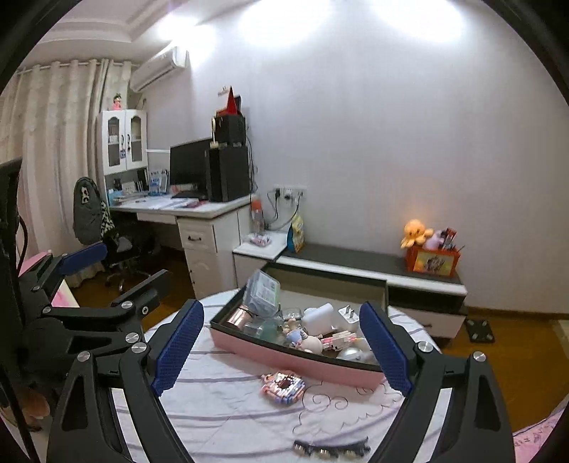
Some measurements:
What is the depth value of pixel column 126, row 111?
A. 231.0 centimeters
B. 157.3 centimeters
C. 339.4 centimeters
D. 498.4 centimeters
B
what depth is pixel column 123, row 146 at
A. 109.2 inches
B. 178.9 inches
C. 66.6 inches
C
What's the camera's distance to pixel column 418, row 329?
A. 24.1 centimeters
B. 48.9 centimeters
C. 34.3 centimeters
C
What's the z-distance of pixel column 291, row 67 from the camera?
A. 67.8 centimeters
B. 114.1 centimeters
B
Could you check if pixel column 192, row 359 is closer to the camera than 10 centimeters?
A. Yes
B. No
B
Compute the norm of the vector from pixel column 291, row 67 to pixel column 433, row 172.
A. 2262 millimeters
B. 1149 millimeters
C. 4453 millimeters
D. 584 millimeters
B
